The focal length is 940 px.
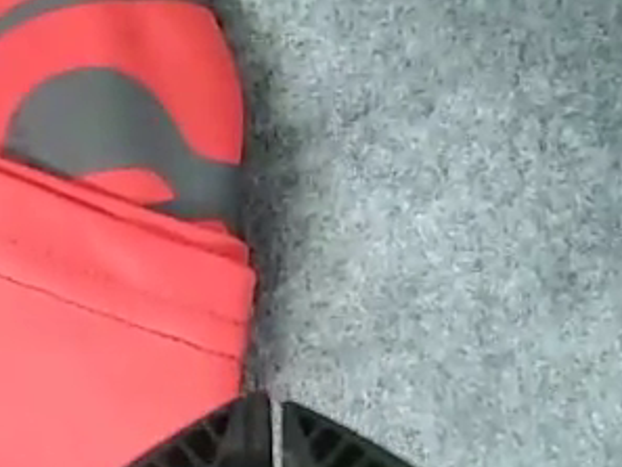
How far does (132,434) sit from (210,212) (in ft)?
0.159

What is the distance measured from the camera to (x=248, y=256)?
0.195 m

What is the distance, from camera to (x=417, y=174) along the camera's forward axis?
22.9cm

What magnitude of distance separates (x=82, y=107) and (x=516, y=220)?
0.105 m

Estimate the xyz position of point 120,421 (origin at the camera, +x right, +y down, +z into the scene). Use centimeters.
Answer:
(-3.9, 3.9, 19.4)

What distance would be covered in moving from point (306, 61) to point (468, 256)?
0.201 ft

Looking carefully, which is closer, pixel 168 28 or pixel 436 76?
pixel 168 28

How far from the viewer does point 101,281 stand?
0.616ft

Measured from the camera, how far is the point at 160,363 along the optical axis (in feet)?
0.620

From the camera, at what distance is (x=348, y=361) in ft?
0.784

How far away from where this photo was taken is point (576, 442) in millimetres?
237

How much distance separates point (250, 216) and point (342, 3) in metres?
0.056

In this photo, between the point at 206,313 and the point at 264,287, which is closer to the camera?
the point at 206,313

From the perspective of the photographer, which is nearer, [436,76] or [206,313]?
[206,313]

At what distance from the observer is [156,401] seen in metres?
0.191

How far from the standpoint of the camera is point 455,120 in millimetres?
226

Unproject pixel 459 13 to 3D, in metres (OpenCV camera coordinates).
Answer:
(0.035, -0.051, 0.221)

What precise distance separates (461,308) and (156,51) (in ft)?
0.316

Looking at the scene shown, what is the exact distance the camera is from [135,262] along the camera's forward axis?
18.8 centimetres

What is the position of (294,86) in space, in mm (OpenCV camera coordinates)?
(-4, -35, 229)
